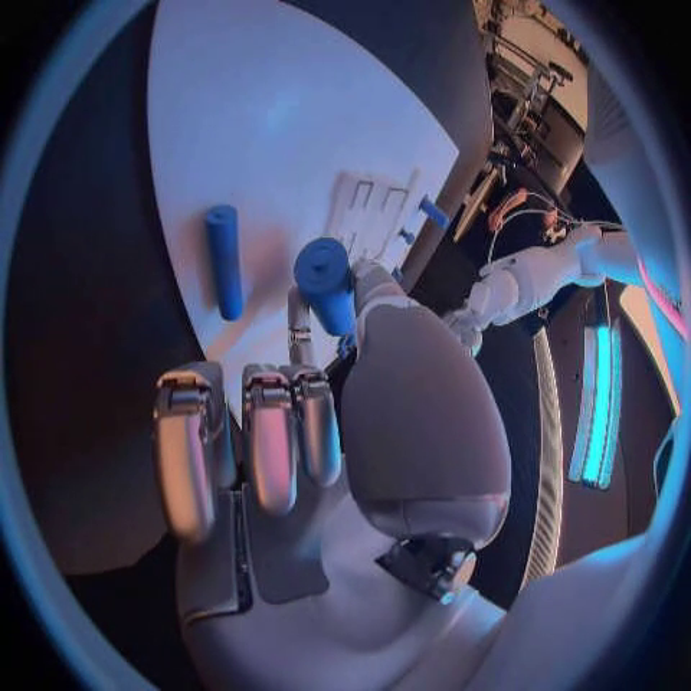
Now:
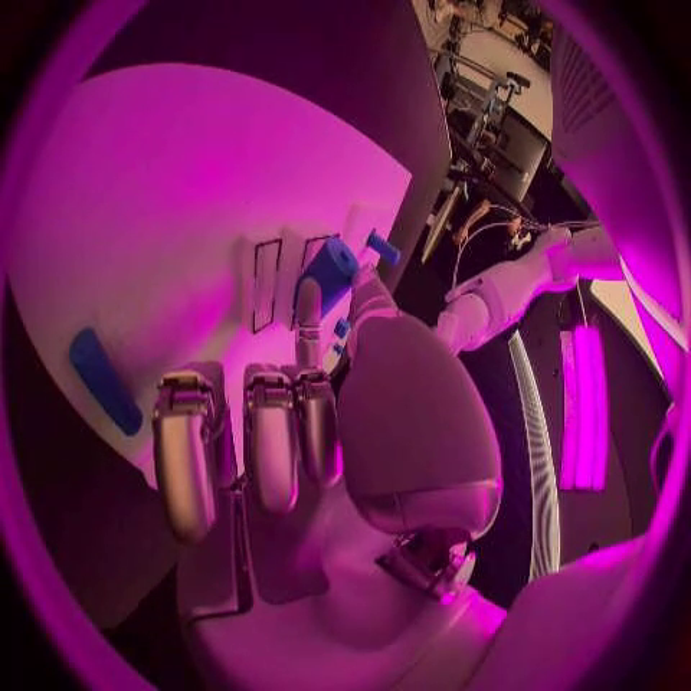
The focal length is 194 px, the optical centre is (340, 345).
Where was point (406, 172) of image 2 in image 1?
[455, 148]
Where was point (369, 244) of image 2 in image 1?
[421, 207]
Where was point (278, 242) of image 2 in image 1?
[370, 184]
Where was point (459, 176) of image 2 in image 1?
[499, 158]
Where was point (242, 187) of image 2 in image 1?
[352, 134]
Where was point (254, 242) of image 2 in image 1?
[356, 178]
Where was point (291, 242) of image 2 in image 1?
[378, 186]
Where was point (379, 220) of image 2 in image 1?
[431, 187]
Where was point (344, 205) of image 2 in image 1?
[409, 168]
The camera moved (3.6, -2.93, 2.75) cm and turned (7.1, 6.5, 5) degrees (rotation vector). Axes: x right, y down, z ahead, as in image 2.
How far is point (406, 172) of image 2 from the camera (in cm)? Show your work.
Match in image 1: (455, 148)
Lens distortion: too large to triangulate
Depth ≈ 22.6 cm
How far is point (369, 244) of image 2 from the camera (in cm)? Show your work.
Match in image 1: (421, 207)
Lens distortion: too large to triangulate
Depth ≈ 22.3 cm
